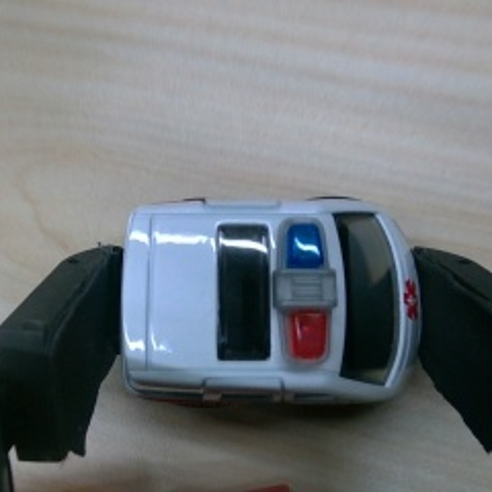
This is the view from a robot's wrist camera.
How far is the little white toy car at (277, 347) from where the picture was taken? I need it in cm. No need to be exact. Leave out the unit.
7
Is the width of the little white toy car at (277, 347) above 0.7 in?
yep
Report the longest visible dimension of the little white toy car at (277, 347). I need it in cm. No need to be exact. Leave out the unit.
5
